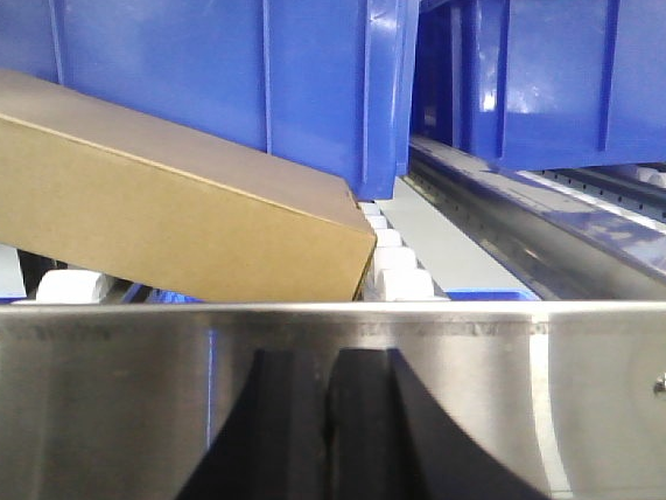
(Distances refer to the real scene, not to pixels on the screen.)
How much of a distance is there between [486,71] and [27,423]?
461mm

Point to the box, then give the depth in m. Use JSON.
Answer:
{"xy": [158, 203], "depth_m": 0.247}

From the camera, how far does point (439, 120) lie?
1.917ft

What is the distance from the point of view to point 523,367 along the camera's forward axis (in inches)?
7.76

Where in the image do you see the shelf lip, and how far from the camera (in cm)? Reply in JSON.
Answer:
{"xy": [88, 402], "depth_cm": 18.6}

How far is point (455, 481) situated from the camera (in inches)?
2.84

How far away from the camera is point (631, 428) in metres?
0.197

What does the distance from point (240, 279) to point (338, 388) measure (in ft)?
0.520

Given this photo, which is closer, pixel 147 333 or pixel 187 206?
pixel 147 333

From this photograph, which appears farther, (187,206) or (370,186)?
(370,186)

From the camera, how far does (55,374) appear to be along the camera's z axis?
0.185 meters

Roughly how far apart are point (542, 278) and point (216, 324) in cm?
22.6

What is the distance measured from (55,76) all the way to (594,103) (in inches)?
18.05

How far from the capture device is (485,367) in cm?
19.9

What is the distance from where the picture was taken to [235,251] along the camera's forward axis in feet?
0.821

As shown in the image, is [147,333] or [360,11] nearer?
[147,333]

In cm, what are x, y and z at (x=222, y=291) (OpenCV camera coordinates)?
(-4.9, 1.8, 25.4)

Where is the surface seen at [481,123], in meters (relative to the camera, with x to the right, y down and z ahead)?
(0.138, -0.118, 0.540)

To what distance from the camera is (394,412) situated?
0.093 metres
